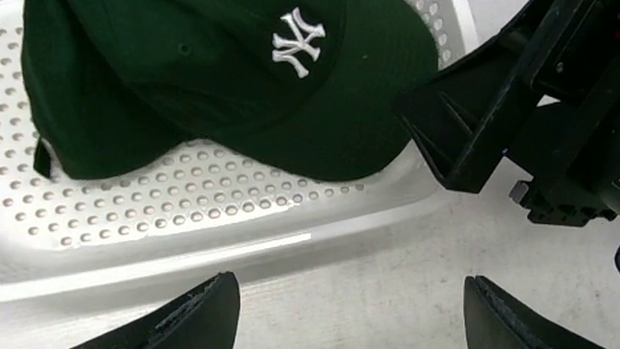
Q1. Please report the distance between the lens and the dark green cap at column 218, row 20. Measure in millimeters. Just the number.
A1. 272

Q2. By how much, and which way, is the dark green cap at column 218, row 20 off to the side of the gripper in millimeters?
A2. left by 77

